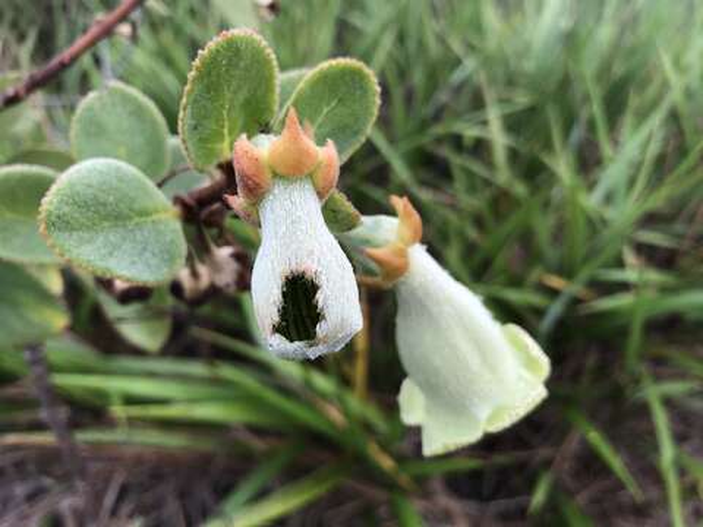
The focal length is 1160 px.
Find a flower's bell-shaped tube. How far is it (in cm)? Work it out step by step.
Pixel: (451, 347)
Endpoints: (378, 218), (495, 429)
Size in the image = sqrt((495 - 378)**2 + (429 - 218)**2) = 241 px
Physical size ~ 4.7 cm
Depth = focal length * physical size / size in the image = 1160 * 4.7 / 241 = 22.6 cm
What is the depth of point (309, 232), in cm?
17.7
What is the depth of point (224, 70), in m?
0.200
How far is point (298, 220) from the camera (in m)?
0.179
